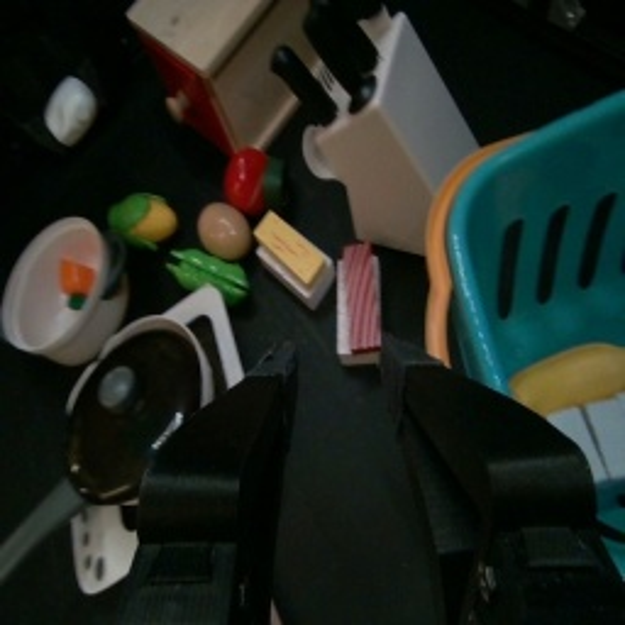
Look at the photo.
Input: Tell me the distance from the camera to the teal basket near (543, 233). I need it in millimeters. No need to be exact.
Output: 257 millimetres
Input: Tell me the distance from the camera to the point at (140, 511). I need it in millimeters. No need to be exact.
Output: 71 millimetres
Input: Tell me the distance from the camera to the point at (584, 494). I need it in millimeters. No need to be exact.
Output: 70 millimetres
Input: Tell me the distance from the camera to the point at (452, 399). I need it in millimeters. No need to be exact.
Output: 93 millimetres
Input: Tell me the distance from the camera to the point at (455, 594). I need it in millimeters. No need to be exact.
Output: 97 millimetres
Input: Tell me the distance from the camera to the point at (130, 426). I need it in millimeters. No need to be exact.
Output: 285 millimetres
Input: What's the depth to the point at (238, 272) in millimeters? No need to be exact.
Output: 383 millimetres
